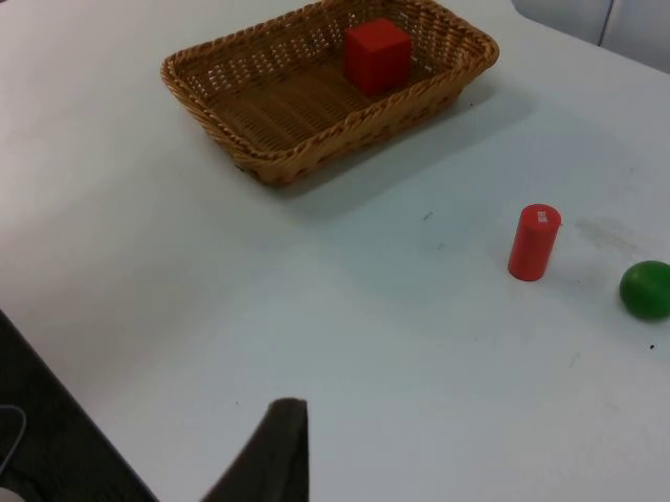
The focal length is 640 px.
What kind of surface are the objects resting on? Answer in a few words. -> A smooth, whitish tabletop.
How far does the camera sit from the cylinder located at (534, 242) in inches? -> 18.9
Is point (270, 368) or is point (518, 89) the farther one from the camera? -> point (518, 89)
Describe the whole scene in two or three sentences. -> A brown woven basket holding a red cube sits on a pale surface near the top of the view. To the right, a red cylinder stands upright, with a green ball near the edge of the picture. Dark shapes show at the bottom and lower left.
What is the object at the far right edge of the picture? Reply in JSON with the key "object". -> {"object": "green ball"}
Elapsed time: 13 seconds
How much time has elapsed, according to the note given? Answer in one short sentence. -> The elapsed time is 13 seconds.
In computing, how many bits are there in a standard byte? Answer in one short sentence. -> A standard byte has eight bits.
